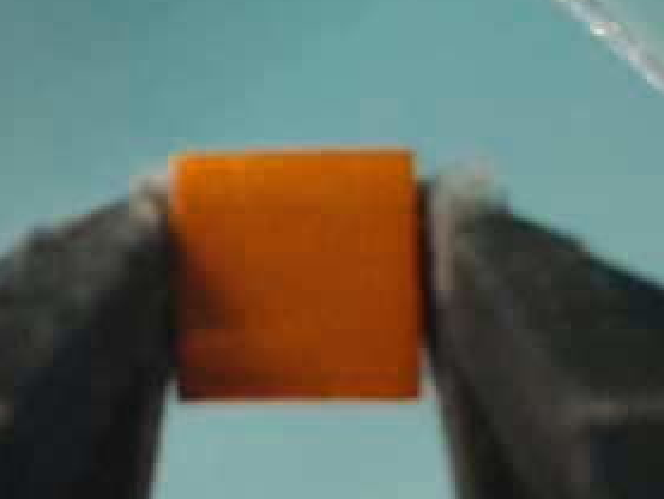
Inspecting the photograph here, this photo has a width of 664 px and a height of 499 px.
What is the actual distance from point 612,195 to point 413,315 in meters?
0.174

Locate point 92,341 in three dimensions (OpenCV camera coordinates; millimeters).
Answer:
(-18, 7, 115)

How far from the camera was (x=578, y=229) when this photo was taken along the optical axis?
305 millimetres

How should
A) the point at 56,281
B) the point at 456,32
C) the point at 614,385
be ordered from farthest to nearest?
the point at 456,32
the point at 56,281
the point at 614,385

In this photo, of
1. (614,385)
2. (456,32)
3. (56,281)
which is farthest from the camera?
(456,32)

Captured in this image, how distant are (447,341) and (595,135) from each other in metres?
0.178

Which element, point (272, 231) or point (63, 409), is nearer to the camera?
point (63, 409)

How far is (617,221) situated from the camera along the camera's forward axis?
1.001 feet

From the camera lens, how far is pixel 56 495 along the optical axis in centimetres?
11.0

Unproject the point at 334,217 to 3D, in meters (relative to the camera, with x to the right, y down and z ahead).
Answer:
(0.000, -0.003, 0.139)

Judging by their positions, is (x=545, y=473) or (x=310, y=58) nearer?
(x=545, y=473)

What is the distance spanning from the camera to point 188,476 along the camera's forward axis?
1.007 feet

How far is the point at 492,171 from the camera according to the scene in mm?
295

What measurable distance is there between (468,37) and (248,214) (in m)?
0.176

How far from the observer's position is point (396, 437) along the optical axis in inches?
12.05

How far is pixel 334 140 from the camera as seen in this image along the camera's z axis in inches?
12.05

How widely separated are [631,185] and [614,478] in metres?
0.227

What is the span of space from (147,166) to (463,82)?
0.212 ft

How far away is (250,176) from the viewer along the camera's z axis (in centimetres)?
13.9

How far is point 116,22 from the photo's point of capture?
30.8 centimetres

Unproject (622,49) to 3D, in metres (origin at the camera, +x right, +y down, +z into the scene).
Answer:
(0.057, -0.039, 0.306)

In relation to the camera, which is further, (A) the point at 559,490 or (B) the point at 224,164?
(B) the point at 224,164
